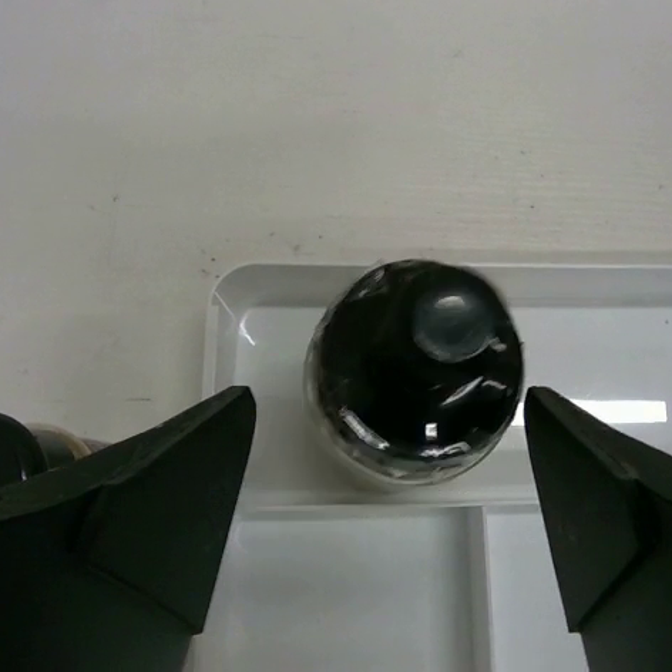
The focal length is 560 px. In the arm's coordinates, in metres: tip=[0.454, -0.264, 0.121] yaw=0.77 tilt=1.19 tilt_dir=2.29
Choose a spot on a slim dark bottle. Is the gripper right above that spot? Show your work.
Slim dark bottle: pixel (413, 366)
Where the gripper would land: (387, 400)
Offset right in the image ≈ 0.004 m
Offset up in the image ≈ 0.002 m
Image right, in the arm's axes = (cos(yaw), sin(yaw)) = (cos(0.77), sin(0.77)) = (0.718, 0.696)
Image up, in the arm's axes = (-sin(yaw), cos(yaw)) = (-0.696, 0.718)
Move = offset right × image right + offset up × image up = 0.004 × (0.718, 0.696) + 0.002 × (-0.696, 0.718) = (0.001, 0.004) m
Target = tip + move = (0.454, -0.264) + (0.001, 0.004) = (0.455, -0.260) m
Length of the move = √(0.001² + 0.004²) = 0.004 m
Lined up (within 0.02 m)? 0.004 < 0.02, so yes
